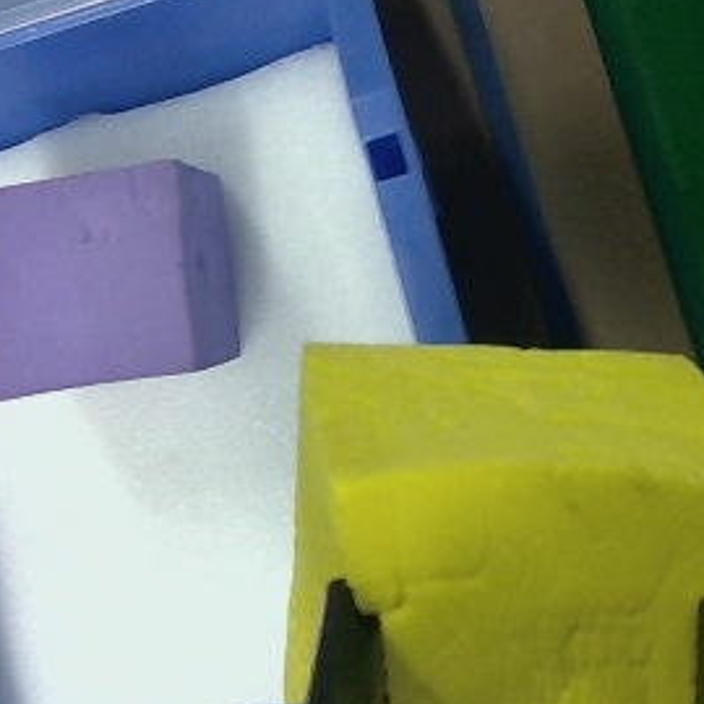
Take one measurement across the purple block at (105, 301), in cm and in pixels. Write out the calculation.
Real size ≈ 5.7 cm
Endpoints: (86, 172), (117, 379)
Apparent size = sqrt((117 - 86)^2 + (379 - 172)^2) = 209 px
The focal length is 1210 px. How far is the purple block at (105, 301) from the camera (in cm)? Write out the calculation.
Depth = focal length * real size / apparent size = 1210 * 5.7 / 209 = 33.0 cm
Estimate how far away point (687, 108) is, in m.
0.349
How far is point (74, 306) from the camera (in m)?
0.327
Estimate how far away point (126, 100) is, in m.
0.394
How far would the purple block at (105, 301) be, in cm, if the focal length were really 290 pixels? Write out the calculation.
Depth = focal length * real size / apparent size = 290 * 5.7 / 209 = 7.9 cm
